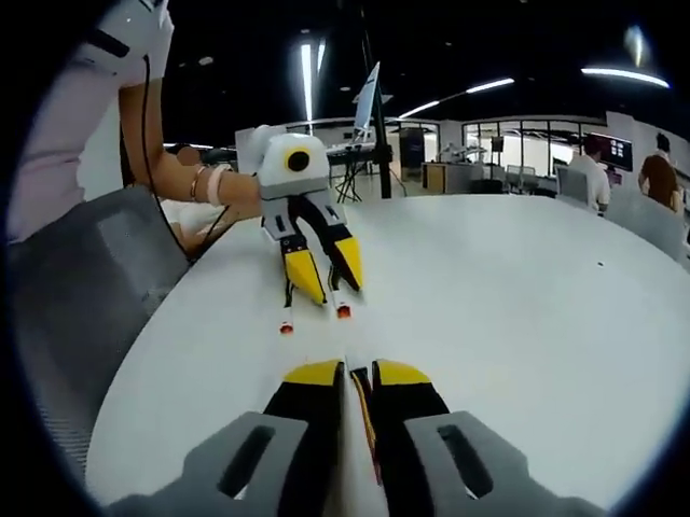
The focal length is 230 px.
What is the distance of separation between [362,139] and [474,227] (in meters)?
0.358

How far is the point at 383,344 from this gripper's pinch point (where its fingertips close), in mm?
21

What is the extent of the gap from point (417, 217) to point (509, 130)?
6.121m

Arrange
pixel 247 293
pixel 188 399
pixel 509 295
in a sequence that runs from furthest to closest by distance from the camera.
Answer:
pixel 247 293 > pixel 509 295 > pixel 188 399

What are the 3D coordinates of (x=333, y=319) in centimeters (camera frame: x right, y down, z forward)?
(-1.4, 4.4, 17.5)

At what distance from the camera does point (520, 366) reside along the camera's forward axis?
0.106 m

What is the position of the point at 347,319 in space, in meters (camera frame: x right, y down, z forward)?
(-0.003, 0.044, 0.174)

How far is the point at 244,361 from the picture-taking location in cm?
13.5

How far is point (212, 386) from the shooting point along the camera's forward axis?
0.369ft

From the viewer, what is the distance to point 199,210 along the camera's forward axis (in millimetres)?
732

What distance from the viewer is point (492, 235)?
0.320 metres

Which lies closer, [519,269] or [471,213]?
[519,269]

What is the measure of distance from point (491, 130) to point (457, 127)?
1.037 m

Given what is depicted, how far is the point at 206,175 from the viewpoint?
25.0cm

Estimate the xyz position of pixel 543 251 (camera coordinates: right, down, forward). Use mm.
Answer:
(288, -17, 252)

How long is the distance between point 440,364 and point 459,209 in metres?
0.449

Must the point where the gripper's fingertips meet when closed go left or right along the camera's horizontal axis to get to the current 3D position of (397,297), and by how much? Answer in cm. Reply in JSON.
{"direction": "right", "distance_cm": 2.8}

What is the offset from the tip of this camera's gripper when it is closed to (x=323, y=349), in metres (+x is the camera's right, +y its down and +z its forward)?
(-0.030, 0.003, 0.018)

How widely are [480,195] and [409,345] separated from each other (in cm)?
70.1

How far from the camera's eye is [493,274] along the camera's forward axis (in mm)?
213

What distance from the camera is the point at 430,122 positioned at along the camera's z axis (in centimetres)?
521.1

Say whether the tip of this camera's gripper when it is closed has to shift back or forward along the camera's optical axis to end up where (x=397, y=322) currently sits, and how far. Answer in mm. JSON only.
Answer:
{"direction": "forward", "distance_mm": 38}

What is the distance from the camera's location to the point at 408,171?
212.26 inches

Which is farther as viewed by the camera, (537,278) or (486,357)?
(537,278)

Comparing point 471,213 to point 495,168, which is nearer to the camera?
point 471,213

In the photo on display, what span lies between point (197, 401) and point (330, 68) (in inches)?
172.33

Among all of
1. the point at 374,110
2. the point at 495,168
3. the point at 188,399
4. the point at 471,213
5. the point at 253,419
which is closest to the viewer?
the point at 253,419
